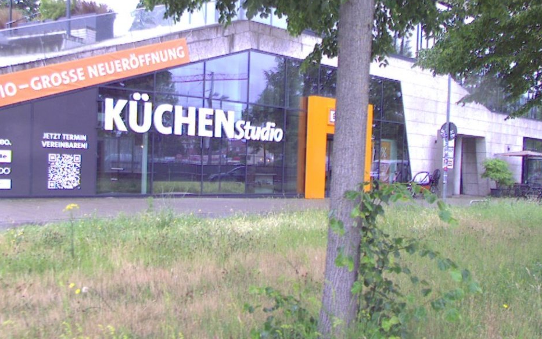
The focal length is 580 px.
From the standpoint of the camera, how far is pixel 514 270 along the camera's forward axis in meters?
7.47

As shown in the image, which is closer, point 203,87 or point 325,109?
point 203,87

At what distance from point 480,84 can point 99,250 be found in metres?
11.3

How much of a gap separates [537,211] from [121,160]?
33.9m

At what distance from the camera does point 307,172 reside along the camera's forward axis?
929 inches

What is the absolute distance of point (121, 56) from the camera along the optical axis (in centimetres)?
1780

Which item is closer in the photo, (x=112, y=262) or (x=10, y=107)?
(x=112, y=262)

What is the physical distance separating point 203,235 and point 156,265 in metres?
2.56

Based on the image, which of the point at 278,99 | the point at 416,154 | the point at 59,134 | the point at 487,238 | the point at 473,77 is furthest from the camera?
the point at 278,99

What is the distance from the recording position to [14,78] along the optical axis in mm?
15628

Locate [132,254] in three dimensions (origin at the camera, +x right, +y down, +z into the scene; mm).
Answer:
(-1746, 1027, 7098)

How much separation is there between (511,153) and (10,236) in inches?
1385

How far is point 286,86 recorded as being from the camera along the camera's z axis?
40839mm

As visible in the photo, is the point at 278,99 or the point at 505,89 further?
the point at 278,99

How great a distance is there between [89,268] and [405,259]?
4.12 meters

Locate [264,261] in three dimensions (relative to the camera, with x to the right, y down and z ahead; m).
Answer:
(-0.09, 1.06, 6.91)

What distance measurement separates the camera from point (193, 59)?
64.4 feet

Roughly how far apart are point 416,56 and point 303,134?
11.1m

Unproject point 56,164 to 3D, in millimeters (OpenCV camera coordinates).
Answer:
(-6331, -134, 16483)

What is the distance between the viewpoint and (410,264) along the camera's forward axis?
7.18 m

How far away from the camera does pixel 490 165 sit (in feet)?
112

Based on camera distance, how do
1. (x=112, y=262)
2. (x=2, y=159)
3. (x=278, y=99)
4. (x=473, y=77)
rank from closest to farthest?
1. (x=112, y=262)
2. (x=473, y=77)
3. (x=2, y=159)
4. (x=278, y=99)

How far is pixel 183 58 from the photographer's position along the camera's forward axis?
1934 centimetres
